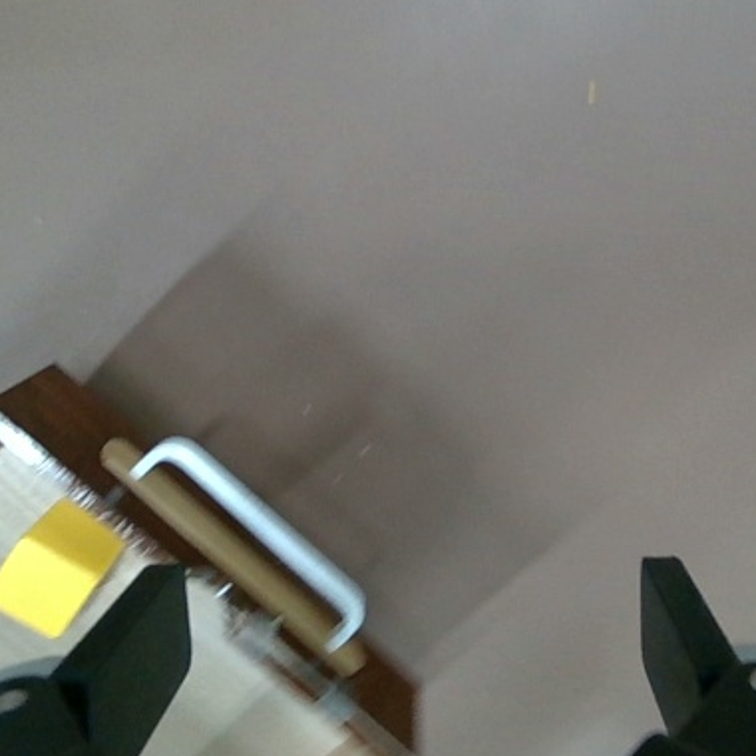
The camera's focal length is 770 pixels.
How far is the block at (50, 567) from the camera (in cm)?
43.6
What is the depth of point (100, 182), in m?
0.554
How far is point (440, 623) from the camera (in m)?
0.642
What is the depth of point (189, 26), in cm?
52.8
